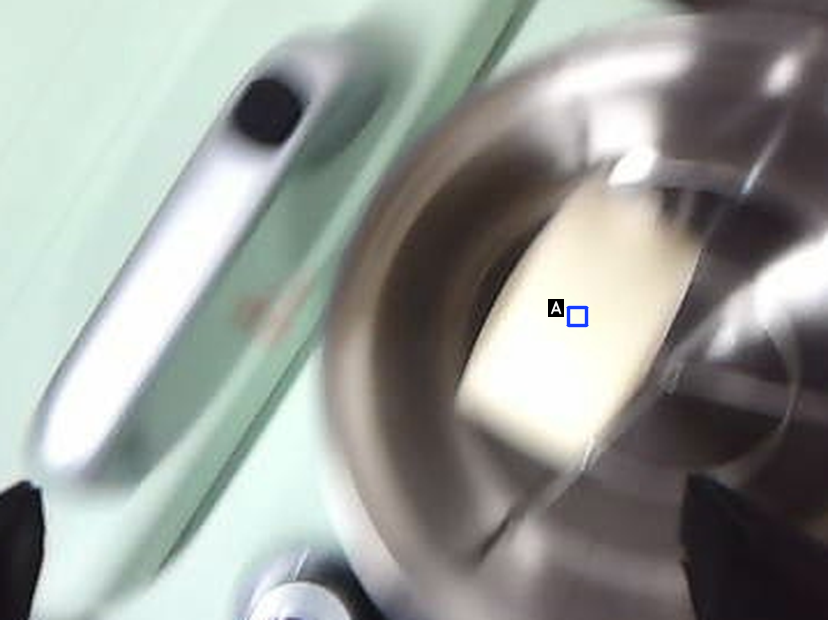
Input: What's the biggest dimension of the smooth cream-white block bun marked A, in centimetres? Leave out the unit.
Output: 6.5
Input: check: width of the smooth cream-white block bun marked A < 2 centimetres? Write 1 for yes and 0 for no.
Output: 0
